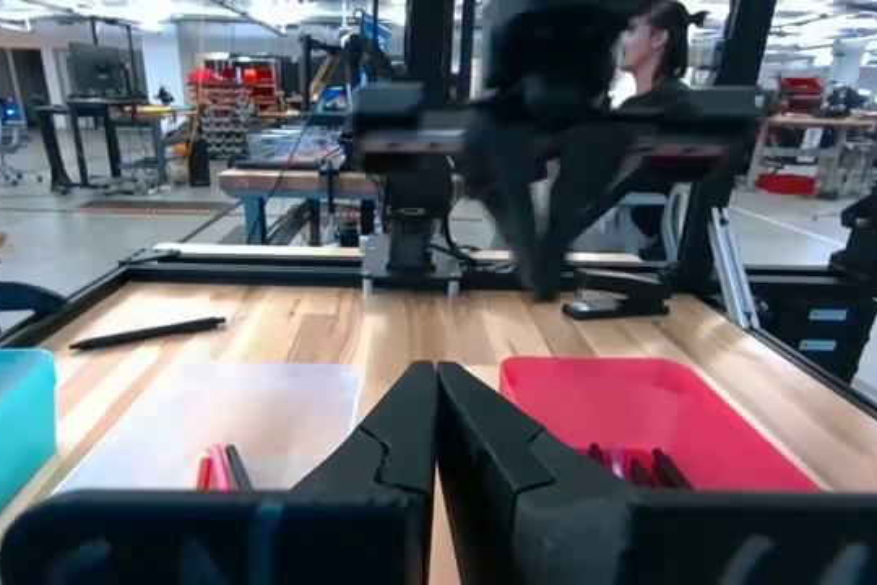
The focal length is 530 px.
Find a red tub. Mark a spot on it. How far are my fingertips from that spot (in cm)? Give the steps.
Where the fingertips would meet: pixel (444, 389), depth ≈ 11.0 cm
Red tub: pixel (630, 405), depth ≈ 36.4 cm
Forward = object depth - fingertip depth = 36.4 - 11.0 = 25.4 cm
Right of the fingertips ≈ 15.4 cm
Down from the fingertips ≈ 5.6 cm
Distance = √(forward² + right² + down²) = √(25.4² + 15.4² + 5.6²) = 30.2 cm
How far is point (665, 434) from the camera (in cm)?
36.0
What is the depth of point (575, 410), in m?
0.363
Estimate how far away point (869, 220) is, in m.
0.664
